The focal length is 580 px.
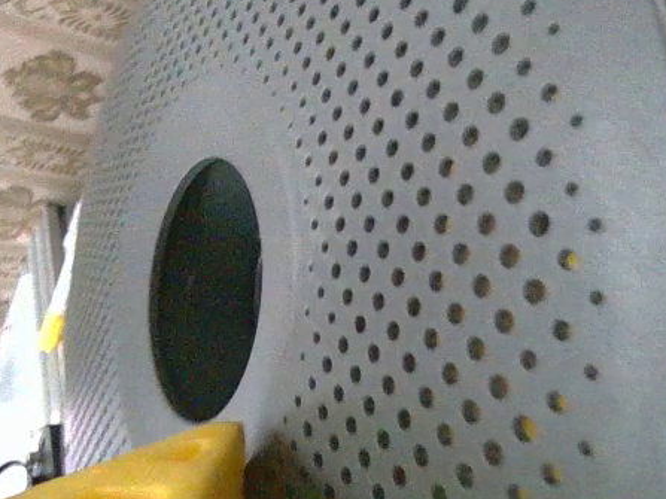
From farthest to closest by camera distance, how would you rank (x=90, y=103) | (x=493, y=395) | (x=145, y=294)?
(x=90, y=103) > (x=145, y=294) > (x=493, y=395)

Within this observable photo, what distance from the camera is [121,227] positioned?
157 mm

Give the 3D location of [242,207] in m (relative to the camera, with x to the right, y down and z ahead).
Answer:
(-0.019, -0.009, 0.126)

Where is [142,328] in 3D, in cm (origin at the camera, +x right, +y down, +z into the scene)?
(-4.5, 1.9, 14.2)

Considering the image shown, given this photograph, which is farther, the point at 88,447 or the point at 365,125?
the point at 88,447

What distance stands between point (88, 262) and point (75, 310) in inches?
0.66

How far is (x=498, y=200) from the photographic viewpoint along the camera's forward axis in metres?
0.062

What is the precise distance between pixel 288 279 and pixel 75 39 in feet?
1.480

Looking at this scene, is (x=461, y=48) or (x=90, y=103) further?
(x=90, y=103)

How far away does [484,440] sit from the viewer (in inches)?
2.37

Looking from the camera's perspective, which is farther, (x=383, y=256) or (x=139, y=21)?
(x=139, y=21)

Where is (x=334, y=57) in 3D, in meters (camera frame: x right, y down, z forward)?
(0.000, -0.029, 0.087)

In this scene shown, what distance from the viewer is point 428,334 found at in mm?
68

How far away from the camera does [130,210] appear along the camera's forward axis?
0.153 meters

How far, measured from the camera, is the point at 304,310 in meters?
0.086

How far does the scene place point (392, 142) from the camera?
7.7cm

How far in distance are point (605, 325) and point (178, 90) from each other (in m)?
0.111

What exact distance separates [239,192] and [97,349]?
0.235 feet

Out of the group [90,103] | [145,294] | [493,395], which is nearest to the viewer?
[493,395]

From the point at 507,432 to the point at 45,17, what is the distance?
48.8 cm

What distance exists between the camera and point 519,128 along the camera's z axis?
62 millimetres

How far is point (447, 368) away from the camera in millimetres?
65

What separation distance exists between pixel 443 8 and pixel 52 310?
451 millimetres
